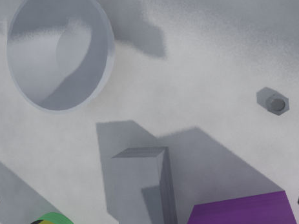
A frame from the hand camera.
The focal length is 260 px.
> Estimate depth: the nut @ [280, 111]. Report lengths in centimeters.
17.3 cm
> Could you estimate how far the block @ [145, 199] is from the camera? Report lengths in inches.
7.4 in
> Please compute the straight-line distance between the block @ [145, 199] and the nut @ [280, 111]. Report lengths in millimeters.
110 mm
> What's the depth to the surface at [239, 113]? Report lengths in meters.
0.189 m
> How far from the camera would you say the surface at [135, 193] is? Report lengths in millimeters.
190 mm
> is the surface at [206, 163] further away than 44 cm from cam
No
